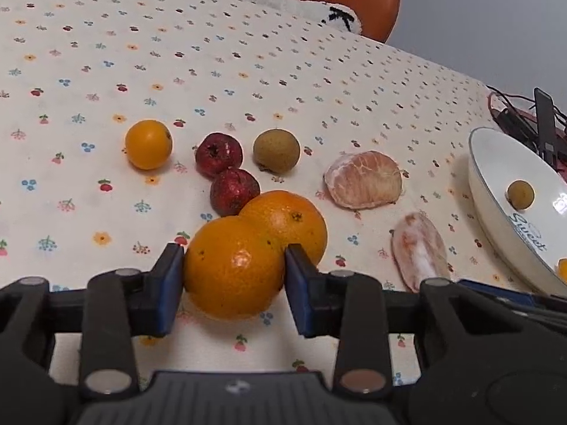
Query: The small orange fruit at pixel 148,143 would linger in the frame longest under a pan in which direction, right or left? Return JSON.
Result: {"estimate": "left"}
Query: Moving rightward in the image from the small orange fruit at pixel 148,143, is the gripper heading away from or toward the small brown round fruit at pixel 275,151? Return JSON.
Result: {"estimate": "toward"}
